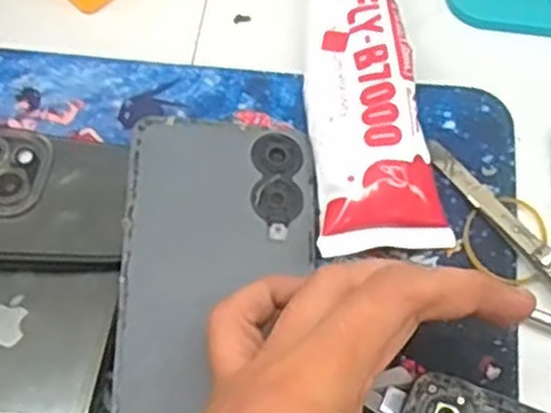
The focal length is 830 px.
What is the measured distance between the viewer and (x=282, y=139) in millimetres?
352

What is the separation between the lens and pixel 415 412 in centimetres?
29.8

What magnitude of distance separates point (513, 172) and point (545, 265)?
51mm

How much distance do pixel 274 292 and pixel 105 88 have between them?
0.14m

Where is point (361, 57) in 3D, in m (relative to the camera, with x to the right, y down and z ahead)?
(0.036, -0.061, 0.341)

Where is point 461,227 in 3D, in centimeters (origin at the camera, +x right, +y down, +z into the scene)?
(7.8, 0.9, 33.7)

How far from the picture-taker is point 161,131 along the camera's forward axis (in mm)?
343

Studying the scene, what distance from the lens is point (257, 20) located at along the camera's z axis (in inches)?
15.58

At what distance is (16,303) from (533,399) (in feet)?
0.66

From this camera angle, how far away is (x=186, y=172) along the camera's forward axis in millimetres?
337

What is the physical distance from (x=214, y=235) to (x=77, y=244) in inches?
2.12

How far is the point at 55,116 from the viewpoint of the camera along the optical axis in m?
0.37

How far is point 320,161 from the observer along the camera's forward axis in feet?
1.11

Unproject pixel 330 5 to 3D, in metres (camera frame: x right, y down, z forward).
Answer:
(0.024, -0.085, 0.357)

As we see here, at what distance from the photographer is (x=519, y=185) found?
34.7cm

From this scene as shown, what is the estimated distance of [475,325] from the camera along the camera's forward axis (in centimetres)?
31.8

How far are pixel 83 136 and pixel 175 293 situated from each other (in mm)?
91

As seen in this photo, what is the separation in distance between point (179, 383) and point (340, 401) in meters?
0.09
